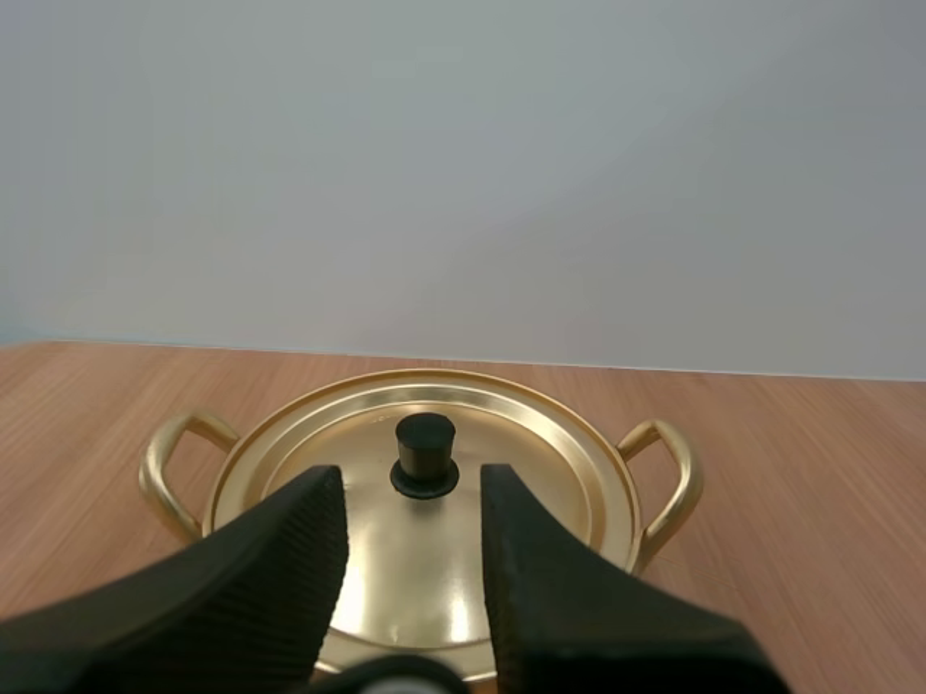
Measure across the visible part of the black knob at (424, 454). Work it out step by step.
Real size ≈ 3.2 cm
Opposite edges: (424, 412), (424, 498)
Size in the image = 498 - 412 = 86 px
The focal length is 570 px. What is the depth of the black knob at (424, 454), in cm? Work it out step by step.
Depth = focal length · real size / size in the image = 570 · 3.2 / 86 = 21.2 cm
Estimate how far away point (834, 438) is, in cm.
38.6
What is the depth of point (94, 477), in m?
0.32
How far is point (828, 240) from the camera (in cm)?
40.2
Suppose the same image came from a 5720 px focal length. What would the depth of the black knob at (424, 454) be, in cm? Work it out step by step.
Depth = focal length · real size / size in the image = 5720 · 3.2 / 86 = 212.8 cm
